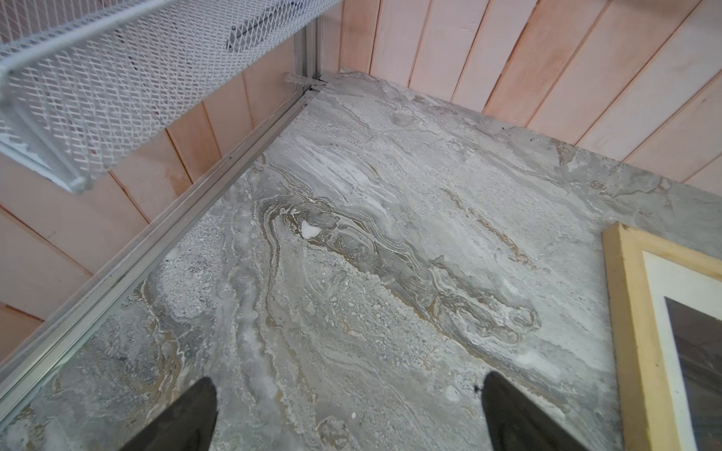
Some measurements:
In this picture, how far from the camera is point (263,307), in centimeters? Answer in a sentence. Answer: Measured from the camera, point (263,307) is 22.1 cm away.
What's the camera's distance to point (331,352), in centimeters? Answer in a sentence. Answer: Looking through the camera, point (331,352) is about 20.9 cm away.
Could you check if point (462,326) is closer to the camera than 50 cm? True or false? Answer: true
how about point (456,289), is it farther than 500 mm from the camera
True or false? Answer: false
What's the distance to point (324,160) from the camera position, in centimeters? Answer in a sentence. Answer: The range from the camera to point (324,160) is 32.9 cm.
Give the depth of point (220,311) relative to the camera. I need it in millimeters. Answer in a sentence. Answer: The distance from the camera to point (220,311) is 214 mm.
